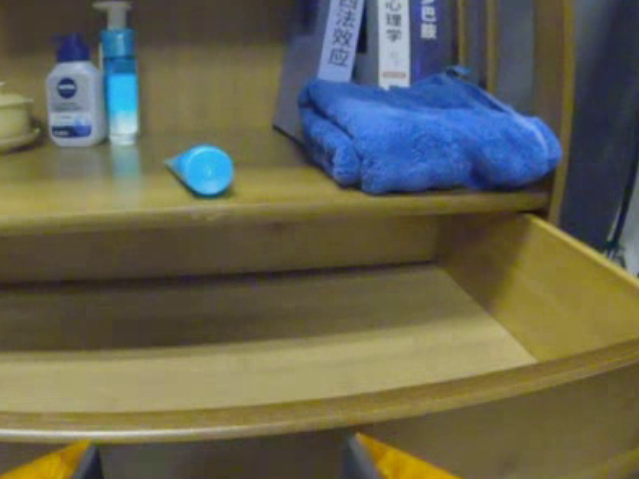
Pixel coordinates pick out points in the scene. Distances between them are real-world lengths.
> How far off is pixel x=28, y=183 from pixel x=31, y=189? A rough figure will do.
approximately 29 mm
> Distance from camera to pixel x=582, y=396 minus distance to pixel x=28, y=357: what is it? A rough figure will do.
approximately -155 mm
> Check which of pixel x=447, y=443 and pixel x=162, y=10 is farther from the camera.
pixel x=162, y=10
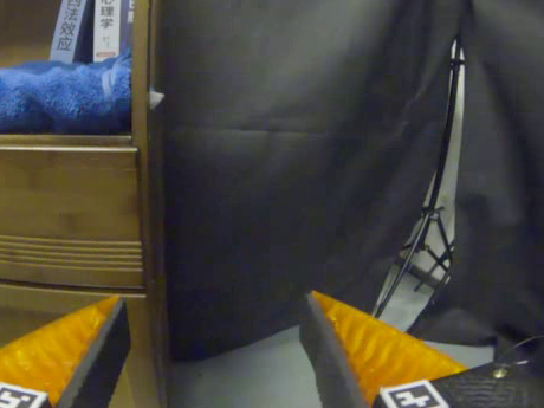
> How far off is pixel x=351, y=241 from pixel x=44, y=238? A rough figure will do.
approximately 767 mm
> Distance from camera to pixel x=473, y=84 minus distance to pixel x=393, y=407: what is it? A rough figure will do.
approximately 771 mm
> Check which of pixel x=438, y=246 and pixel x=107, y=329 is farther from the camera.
pixel x=438, y=246
